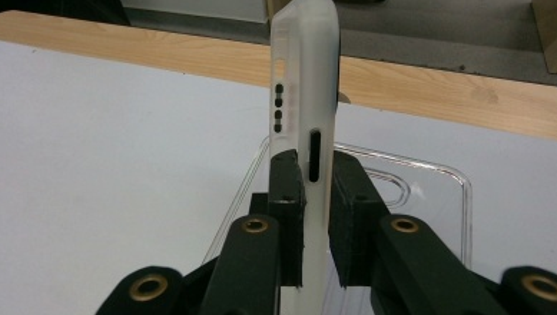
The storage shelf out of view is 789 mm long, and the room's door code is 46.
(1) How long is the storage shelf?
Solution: 789 mm long
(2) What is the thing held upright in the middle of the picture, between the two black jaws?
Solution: It is a slim, whitish plastic object with rounded corners and dark slots along its edge, possibly a phone case.
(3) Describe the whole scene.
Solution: A black gripper with brass-coloured rings on its fingers is holding a slim, pale object upright over a light-coloured table. Behind it, a clear plastic item with rounded corners lies on the surface. The table has a wooden edge, and a grey floor can be seen beyond it.
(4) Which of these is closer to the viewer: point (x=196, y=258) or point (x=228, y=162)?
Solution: Point (x=196, y=258)
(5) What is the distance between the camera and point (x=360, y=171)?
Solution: 9.2 cm
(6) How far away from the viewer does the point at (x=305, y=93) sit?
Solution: 8.2 cm
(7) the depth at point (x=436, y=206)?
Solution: 20.8 cm
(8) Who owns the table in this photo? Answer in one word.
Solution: Unknown
